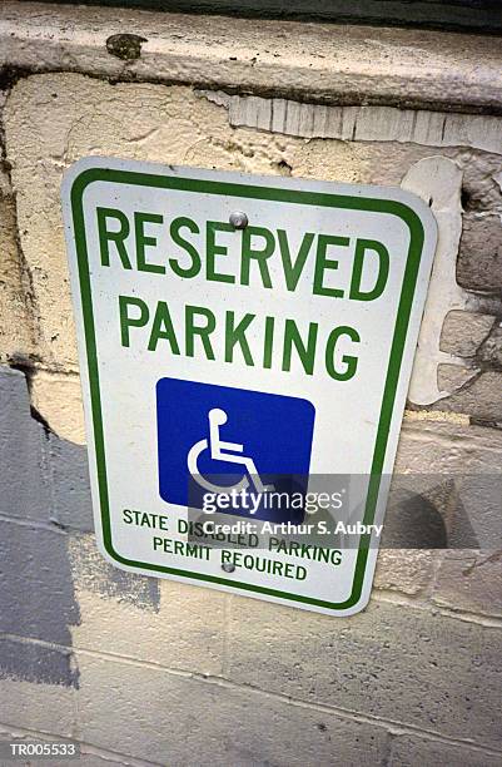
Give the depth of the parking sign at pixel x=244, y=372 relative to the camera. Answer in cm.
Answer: Maybe 111.8cm.
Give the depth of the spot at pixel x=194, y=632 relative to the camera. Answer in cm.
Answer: Maybe 131.9cm.
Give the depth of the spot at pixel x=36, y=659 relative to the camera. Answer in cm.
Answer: Maybe 141.5cm.
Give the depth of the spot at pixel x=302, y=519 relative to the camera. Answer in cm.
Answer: Maybe 119.9cm.
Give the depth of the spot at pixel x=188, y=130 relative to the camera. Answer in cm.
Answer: Maybe 104.3cm.
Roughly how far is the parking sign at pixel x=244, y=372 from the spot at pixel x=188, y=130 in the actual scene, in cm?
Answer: It's about 24.7cm.
